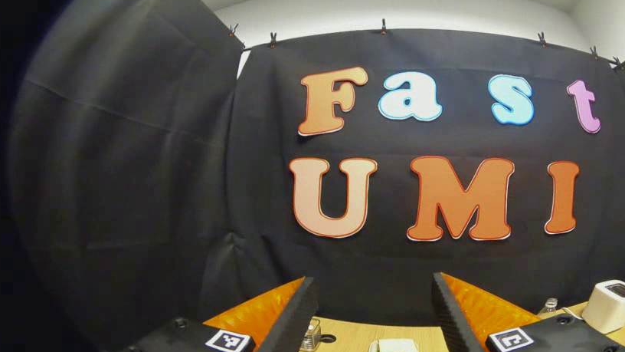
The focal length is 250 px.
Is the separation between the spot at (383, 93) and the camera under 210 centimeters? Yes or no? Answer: yes
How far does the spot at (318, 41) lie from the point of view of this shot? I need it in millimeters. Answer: Roughly 1055 millimeters.
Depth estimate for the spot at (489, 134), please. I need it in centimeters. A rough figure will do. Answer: Depth: 68 centimeters.
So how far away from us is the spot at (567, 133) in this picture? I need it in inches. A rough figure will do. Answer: About 21 inches.
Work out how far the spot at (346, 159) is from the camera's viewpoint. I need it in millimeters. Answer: 883 millimeters.
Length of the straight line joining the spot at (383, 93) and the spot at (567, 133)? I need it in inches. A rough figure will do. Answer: Close to 31 inches.
